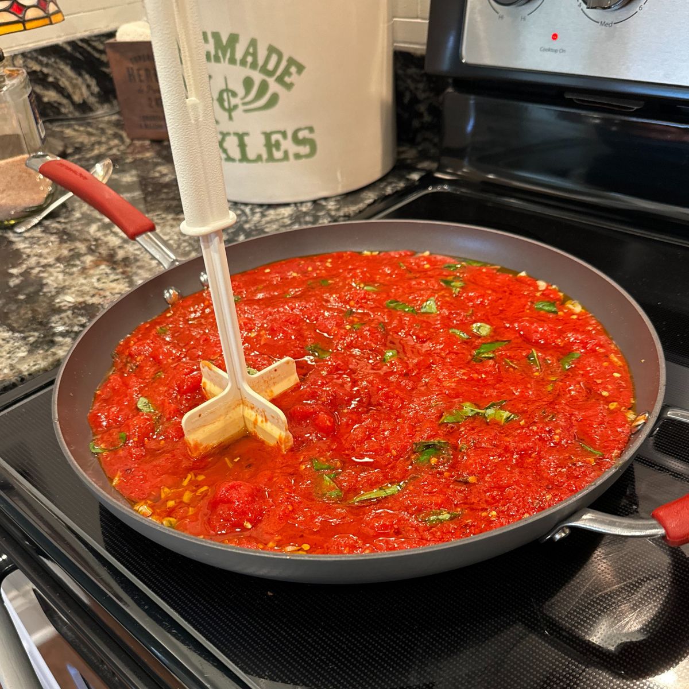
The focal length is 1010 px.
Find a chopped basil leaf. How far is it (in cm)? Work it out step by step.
Location: (478, 412)
Opposite edges: (440, 419), (515, 414)
Size in the image = sqrt((515 - 440)^2 + (419 - 414)^2) = 75 px
Actual size ≈ 4.2 cm
Depth = focal length * actual size / size in the image = 1010 * 4.2 / 75 = 56.6 cm
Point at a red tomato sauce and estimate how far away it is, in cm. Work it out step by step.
Location: (370, 404)
Opposite edges: (93, 429), (630, 383)
Size in the image = sqrt((630 - 93)^2 + (429 - 383)^2) = 539 px
Actual size ≈ 30.9 cm
Depth = focal length * actual size / size in the image = 1010 * 30.9 / 539 = 57.9 cm
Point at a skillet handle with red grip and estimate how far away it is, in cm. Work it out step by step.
Location: (104, 204)
Opposite edges: (37, 153), (178, 260)
Size in the image = sqrt((178 - 37)^2 + (260 - 153)^2) = 177 px
Actual size ≈ 11.9 cm
Depth = focal length * actual size / size in the image = 1010 * 11.9 / 177 = 67.9 cm
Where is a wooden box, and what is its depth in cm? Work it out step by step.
Location: (137, 88)
Opposite edges: (124, 41), (151, 139)
Size in the image = sqrt((151 - 124)^2 + (139 - 41)^2) = 102 px
Actual size ≈ 9.8 cm
Depth = focal length * actual size / size in the image = 1010 * 9.8 / 102 = 97.0 cm
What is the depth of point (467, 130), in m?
0.800
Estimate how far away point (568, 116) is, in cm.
72.7
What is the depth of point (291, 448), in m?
0.554
